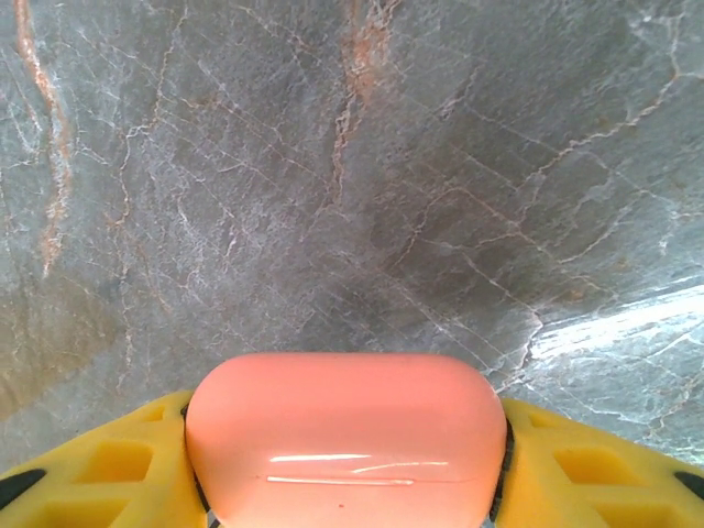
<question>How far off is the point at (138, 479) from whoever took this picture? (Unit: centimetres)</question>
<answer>6.9 centimetres</answer>
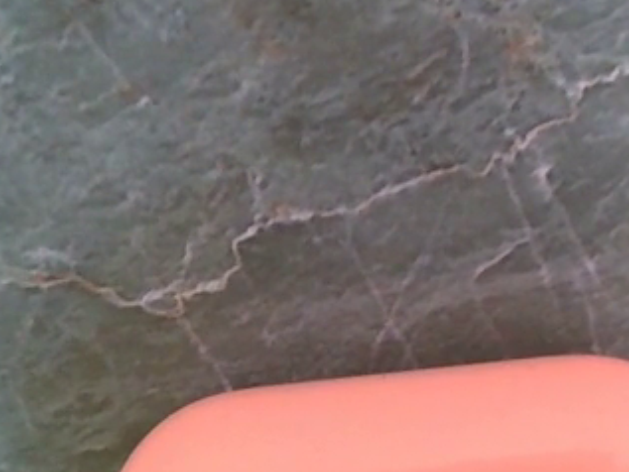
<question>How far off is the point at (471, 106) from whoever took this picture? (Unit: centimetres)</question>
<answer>7.0 centimetres</answer>
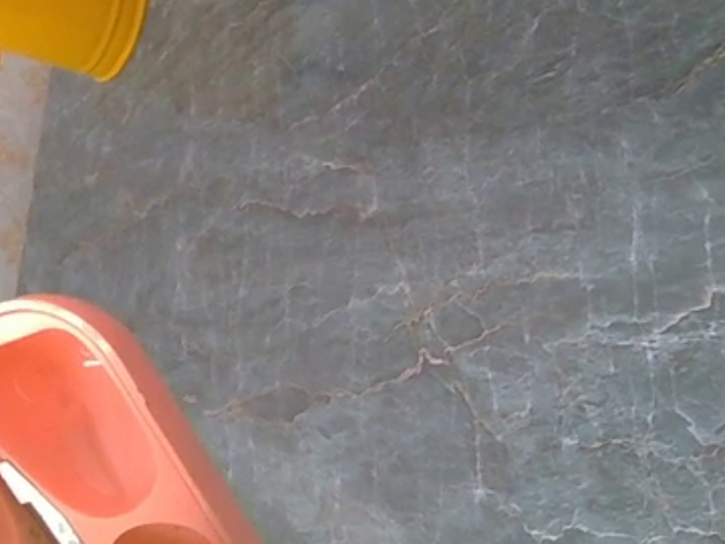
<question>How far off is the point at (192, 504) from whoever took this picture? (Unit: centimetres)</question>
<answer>9.3 centimetres</answer>
